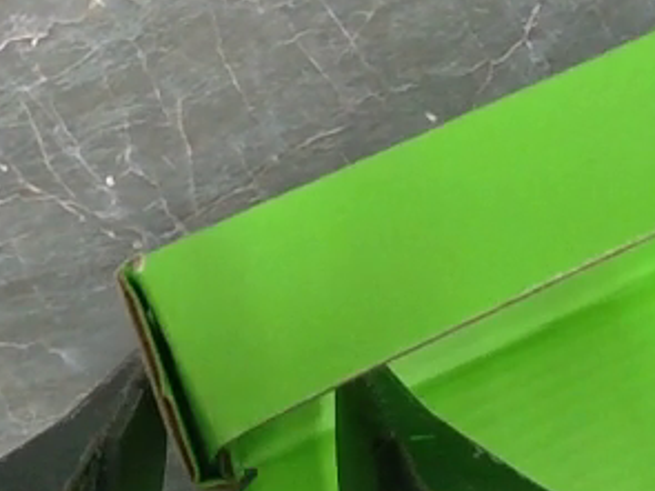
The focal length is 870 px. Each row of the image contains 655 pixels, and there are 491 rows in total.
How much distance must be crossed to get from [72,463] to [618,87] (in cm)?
8.1

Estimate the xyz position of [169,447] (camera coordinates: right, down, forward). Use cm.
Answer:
(-3.0, 3.9, 16.4)

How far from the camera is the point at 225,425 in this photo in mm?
101

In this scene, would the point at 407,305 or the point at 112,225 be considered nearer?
the point at 407,305

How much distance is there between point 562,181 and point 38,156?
0.371ft

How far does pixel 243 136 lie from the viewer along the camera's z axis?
0.598 ft

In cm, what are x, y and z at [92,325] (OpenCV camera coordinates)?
(-4.7, 1.6, 17.0)

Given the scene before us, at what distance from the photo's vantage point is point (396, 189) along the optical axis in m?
0.105

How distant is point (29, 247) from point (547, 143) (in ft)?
0.355

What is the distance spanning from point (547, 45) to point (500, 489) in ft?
0.425

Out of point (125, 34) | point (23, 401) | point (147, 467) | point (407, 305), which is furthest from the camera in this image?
point (125, 34)

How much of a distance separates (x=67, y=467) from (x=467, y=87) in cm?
12.8

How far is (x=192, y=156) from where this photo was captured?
18.0 cm

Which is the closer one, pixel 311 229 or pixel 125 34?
pixel 311 229

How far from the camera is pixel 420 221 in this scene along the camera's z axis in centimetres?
10.3

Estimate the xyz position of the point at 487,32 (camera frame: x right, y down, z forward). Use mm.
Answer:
(35, -47, 194)

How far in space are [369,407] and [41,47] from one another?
0.114 meters

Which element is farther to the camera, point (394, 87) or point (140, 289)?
point (394, 87)

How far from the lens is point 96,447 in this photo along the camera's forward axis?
0.097m

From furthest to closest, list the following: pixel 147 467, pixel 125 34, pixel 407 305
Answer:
pixel 125 34, pixel 147 467, pixel 407 305

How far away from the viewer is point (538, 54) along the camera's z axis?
0.635 ft

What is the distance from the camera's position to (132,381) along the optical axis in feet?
0.410

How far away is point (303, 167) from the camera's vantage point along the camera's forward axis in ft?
0.597
